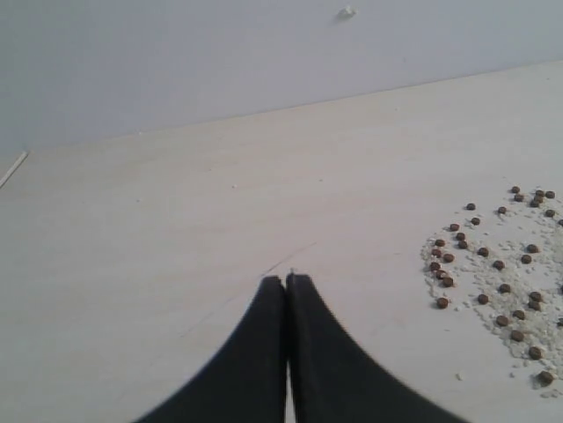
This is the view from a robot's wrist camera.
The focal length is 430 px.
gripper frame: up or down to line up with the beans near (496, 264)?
Down
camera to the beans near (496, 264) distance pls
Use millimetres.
359mm
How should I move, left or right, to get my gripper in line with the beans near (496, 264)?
Right
